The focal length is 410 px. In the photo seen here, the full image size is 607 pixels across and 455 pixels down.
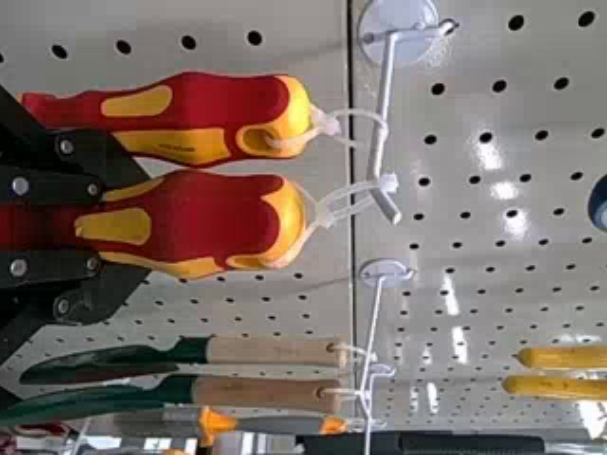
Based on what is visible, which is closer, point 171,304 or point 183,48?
point 183,48

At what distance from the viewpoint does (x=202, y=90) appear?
124 millimetres

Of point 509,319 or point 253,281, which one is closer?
point 253,281

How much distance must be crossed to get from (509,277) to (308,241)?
15.5cm

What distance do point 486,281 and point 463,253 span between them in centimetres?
4.3

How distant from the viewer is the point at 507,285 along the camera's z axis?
0.307 m

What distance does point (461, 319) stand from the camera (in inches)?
13.56

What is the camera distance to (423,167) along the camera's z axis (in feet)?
0.742

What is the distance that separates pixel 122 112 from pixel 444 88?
0.464ft

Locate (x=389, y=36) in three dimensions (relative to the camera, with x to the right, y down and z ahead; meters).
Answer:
(0.035, -0.078, 0.164)

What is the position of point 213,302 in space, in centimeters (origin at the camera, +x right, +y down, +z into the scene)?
(-7.2, 6.0, 33.4)

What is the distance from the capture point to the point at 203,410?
0.413 meters

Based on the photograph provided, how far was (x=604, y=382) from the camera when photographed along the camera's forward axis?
0.796 feet

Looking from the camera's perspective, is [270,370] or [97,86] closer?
[97,86]

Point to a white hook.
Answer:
(384,114)

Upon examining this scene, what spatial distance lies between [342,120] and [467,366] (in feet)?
1.067

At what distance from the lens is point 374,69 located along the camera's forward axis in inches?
7.24

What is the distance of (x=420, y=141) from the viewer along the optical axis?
0.213 m
